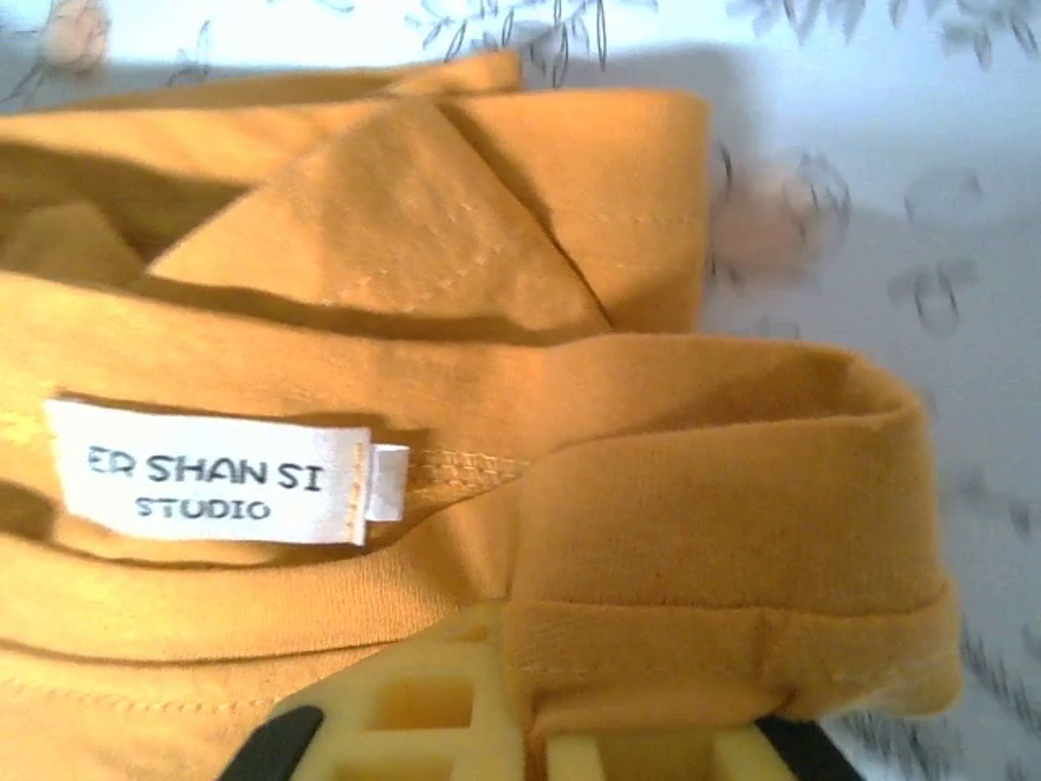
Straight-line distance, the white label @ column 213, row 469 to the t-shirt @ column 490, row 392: 4 centimetres.
